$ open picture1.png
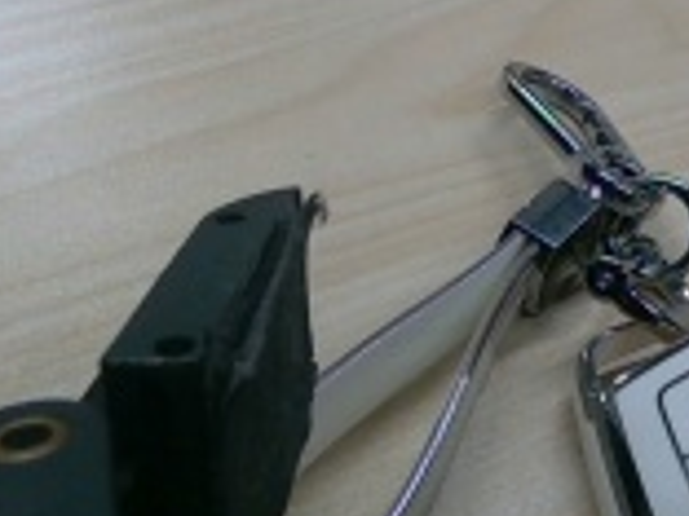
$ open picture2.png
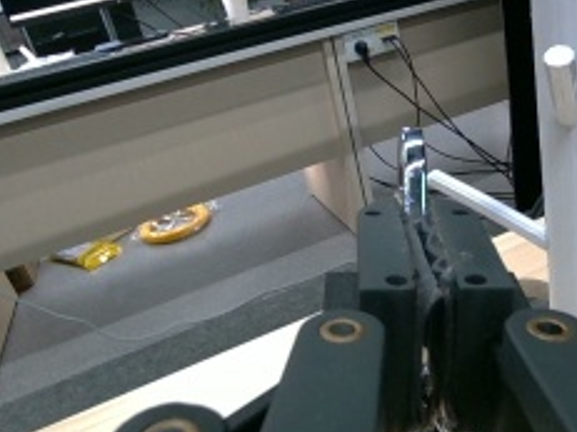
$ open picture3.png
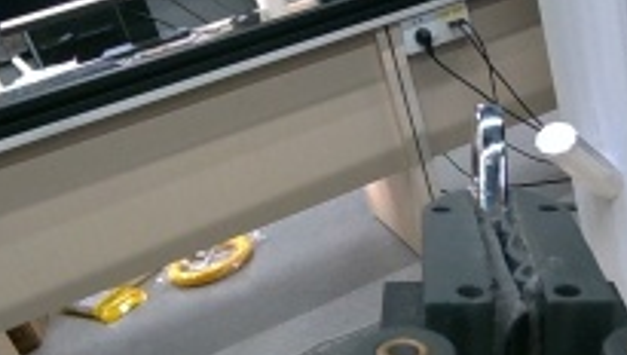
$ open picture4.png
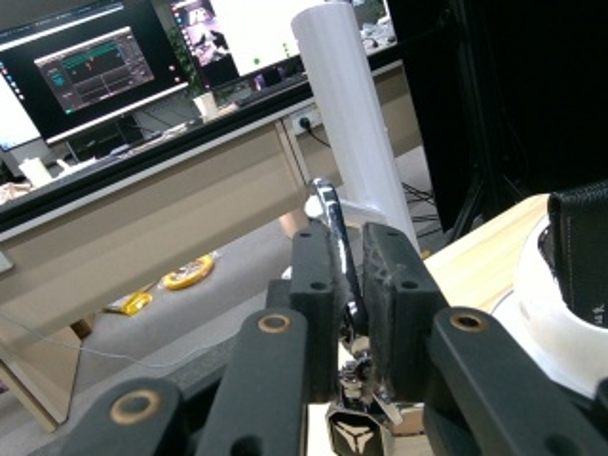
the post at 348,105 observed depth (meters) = 0.138
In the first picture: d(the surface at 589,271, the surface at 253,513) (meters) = 0.079
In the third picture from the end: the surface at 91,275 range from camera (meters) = 2.289
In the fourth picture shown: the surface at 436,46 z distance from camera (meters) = 1.244
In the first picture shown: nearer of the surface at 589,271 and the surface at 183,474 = surface at 183,474
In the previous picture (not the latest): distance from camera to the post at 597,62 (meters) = 0.141
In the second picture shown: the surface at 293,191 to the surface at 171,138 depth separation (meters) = 0.984
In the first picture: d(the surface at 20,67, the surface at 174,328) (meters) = 0.129
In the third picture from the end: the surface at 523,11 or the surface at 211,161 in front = surface at 523,11
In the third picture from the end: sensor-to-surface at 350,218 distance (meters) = 2.027
